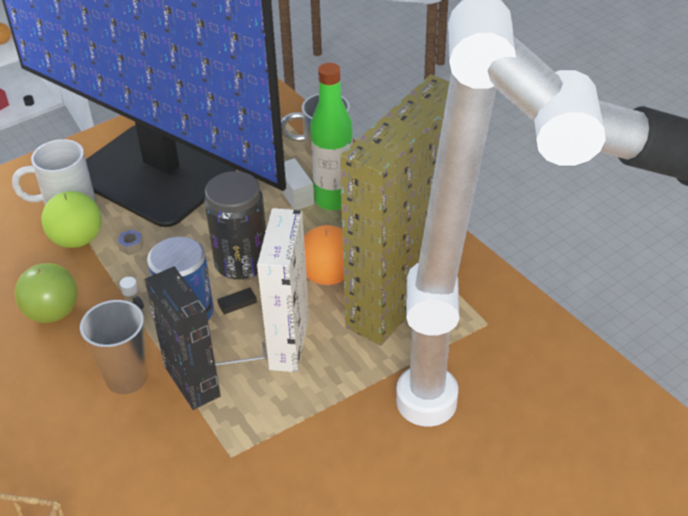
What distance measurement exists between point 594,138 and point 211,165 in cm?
84.5

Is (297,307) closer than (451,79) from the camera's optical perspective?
No

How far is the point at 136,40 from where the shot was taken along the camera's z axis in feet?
4.59

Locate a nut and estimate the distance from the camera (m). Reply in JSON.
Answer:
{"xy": [131, 246], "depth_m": 1.450}

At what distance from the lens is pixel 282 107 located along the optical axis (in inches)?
67.35

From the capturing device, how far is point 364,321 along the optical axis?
1.31m

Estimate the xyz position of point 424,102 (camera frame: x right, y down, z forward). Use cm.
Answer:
(9.6, -18.6, 121.2)

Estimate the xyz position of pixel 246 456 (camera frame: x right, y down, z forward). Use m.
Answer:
(-0.117, 0.237, 1.211)

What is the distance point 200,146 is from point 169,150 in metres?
0.11

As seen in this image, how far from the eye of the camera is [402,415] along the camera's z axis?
1.24 m

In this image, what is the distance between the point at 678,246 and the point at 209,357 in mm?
1619

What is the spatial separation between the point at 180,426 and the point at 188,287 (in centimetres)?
18.4

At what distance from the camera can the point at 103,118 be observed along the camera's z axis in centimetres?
292.1

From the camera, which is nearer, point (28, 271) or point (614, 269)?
point (28, 271)

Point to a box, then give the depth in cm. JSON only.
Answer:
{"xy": [388, 208], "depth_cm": 117.2}

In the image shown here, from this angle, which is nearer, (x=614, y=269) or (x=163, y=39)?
(x=163, y=39)

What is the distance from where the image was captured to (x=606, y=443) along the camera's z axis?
1213 mm

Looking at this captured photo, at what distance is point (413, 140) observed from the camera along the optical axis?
3.808 feet

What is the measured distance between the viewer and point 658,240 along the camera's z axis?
8.233 ft
